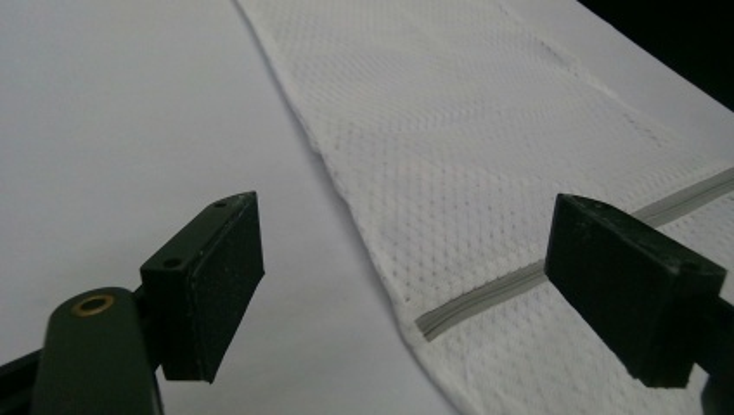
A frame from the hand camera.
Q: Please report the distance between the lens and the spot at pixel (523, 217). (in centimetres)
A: about 22.1 centimetres
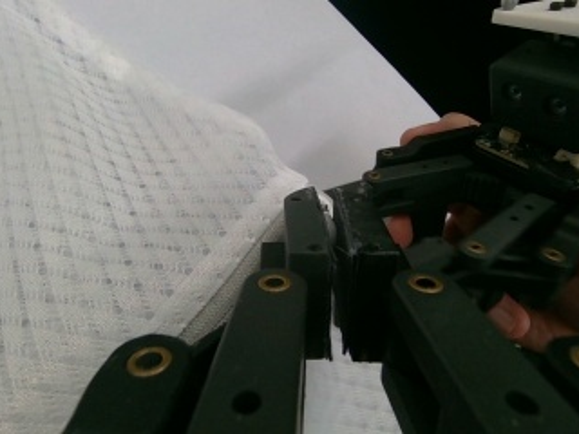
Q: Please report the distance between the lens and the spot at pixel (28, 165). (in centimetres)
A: about 13.5 centimetres
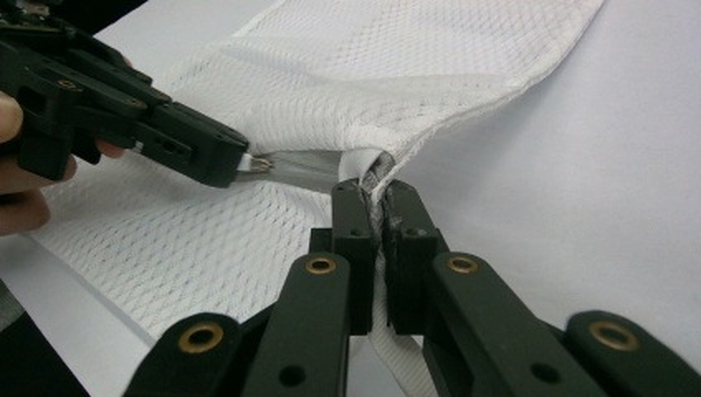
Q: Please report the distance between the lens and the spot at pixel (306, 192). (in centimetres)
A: about 16.5 centimetres
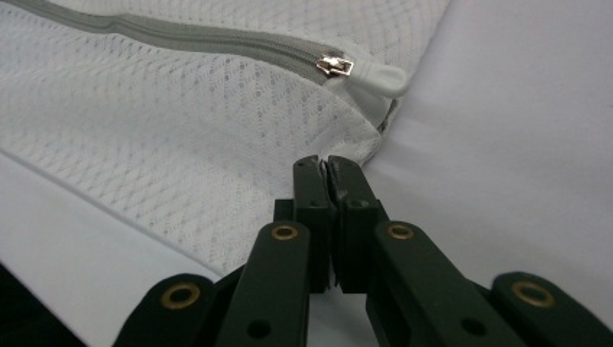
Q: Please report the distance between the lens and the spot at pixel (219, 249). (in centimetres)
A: about 9.9 centimetres
